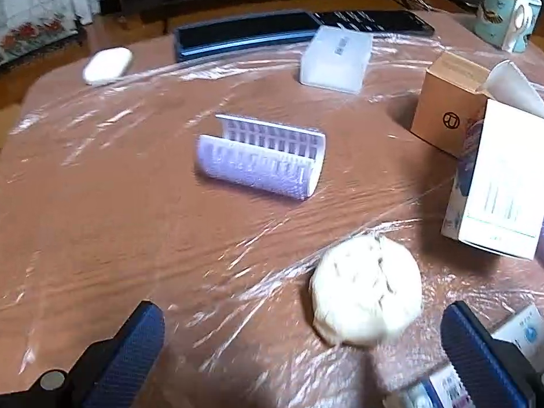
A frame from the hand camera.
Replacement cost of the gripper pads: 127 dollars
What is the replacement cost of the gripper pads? 127 dollars
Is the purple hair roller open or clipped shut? The purple hair roller is open.
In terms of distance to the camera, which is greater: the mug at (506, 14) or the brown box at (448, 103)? mug
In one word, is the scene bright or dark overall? Bright
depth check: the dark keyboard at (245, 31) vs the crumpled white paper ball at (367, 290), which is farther dark keyboard
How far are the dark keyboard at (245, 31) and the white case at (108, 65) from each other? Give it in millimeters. 145
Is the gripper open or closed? It is open.
